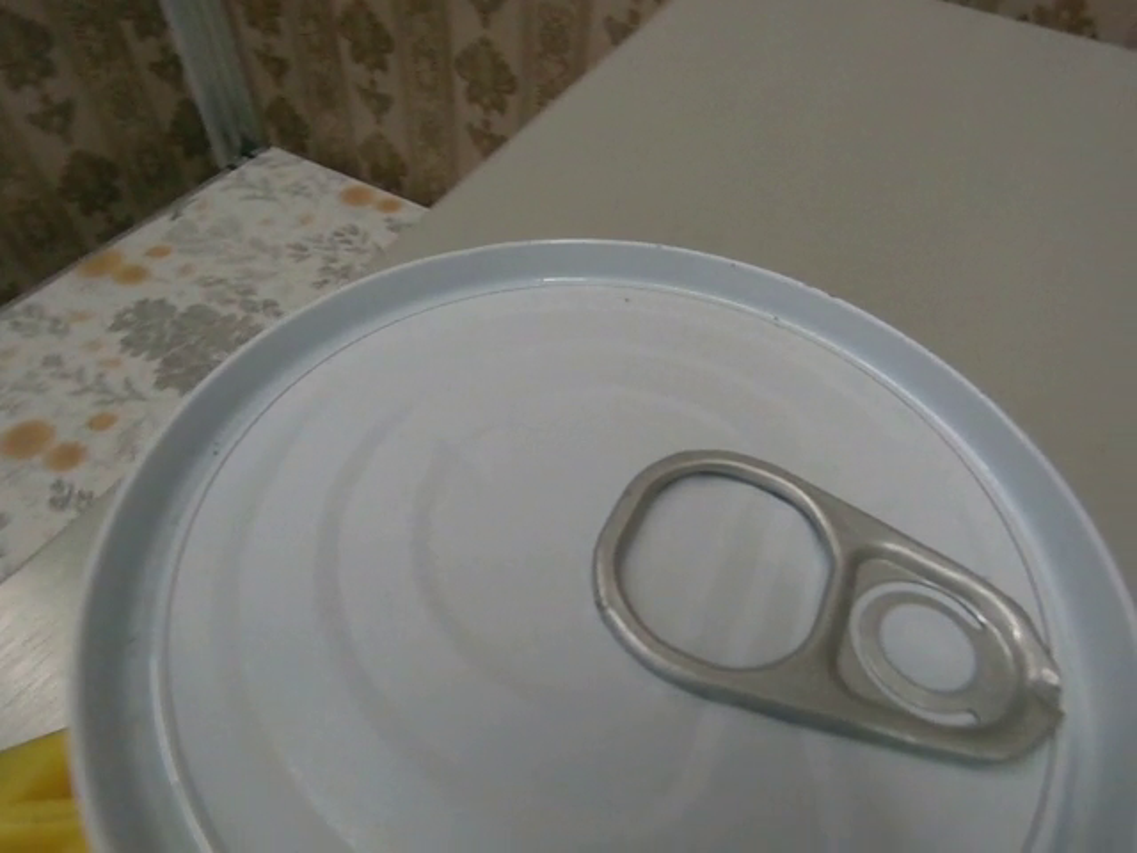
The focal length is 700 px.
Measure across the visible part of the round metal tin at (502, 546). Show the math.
Real size ≈ 19.6 cm
Opposite edges: (98, 548), (1101, 545)
Size in pixels = sqrt((1101 - 98)^2 + (548 - 545)^2) = 1003 px
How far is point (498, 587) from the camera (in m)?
0.132
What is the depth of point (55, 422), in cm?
56.5
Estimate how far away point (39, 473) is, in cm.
53.4
